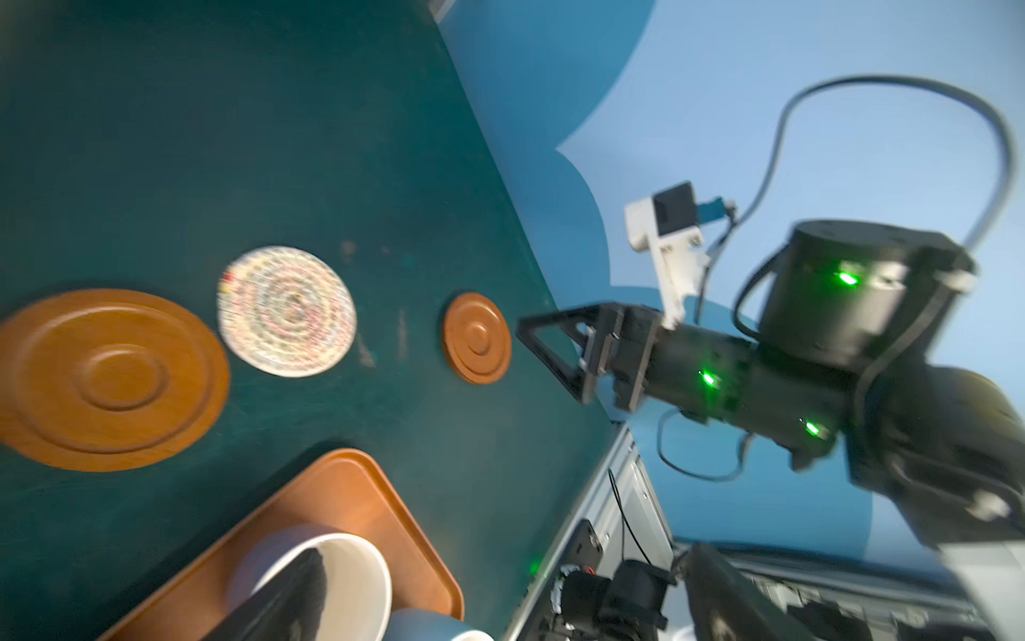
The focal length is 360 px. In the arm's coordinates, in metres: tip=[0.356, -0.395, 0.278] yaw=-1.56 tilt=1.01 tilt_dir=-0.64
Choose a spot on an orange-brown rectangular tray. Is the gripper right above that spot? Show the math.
Orange-brown rectangular tray: at (343, 495)
Where the gripper would land: (260, 497)
Gap right in the image ≈ 0.062 m
Gap up in the image ≈ -0.003 m
Image right, in the arm's axes = (cos(yaw), sin(yaw)) = (cos(-1.56), sin(-1.56)) = (0.011, -1.000)
Image up, in the arm's axes = (-sin(yaw), cos(yaw)) = (1.000, 0.011)
Move = gap right * image right + gap up * image up = 0.062 * (0.011, -1.000) + (-0.003) * (1.000, 0.011) = (-0.002, -0.062) m
New position = tip + move = (0.356, -0.395) + (-0.002, -0.062) = (0.354, -0.457) m
Length of the move = sqrt((-0.002)^2 + (-0.062)^2) = 0.062 m
Lined up (within 0.02 m)? 0.062 >= 0.02, so no
